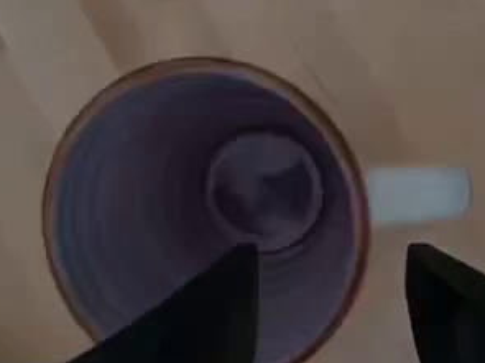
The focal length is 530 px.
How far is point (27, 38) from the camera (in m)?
0.244
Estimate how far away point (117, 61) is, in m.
0.240
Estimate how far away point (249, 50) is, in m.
0.232
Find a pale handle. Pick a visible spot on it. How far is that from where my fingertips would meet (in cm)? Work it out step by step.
Where the fingertips would meet: at (342, 271), depth ≈ 11.0 cm
Pale handle: at (418, 196), depth ≈ 22.8 cm
Ahead = object depth - fingertip depth = 22.8 - 11.0 = 11.8 cm
Right of the fingertips ≈ 4.3 cm
Down from the fingertips ≈ -1.2 cm
Total distance = √(ahead² + right² + down²) = √(11.8² + 4.3² + (-1.2)²) = 12.6 cm
